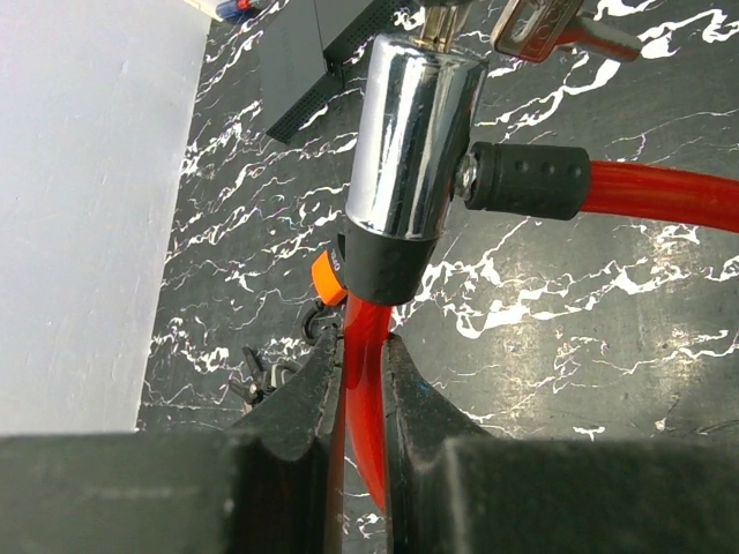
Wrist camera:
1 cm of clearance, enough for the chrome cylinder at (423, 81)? nope
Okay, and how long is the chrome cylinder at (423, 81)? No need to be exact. 4 cm
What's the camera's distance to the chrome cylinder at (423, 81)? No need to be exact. 10 cm
